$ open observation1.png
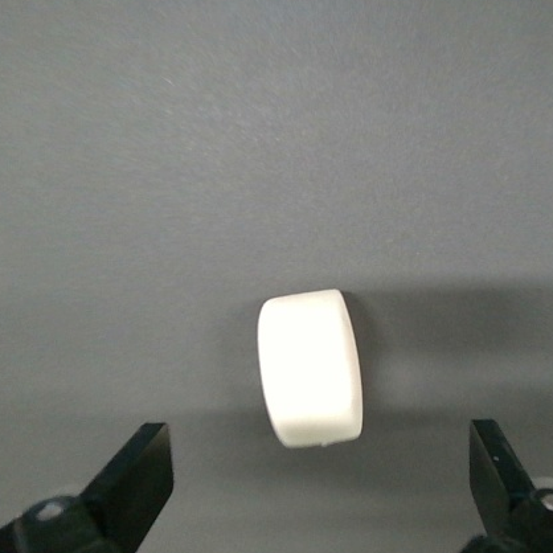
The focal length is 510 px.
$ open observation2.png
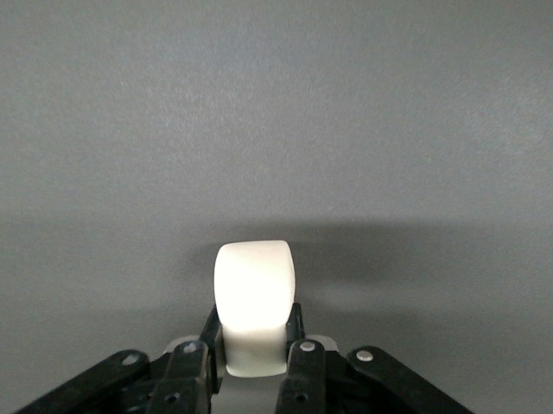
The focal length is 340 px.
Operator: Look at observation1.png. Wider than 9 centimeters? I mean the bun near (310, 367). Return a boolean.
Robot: false
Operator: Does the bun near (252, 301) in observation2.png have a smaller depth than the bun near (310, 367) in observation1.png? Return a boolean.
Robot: true
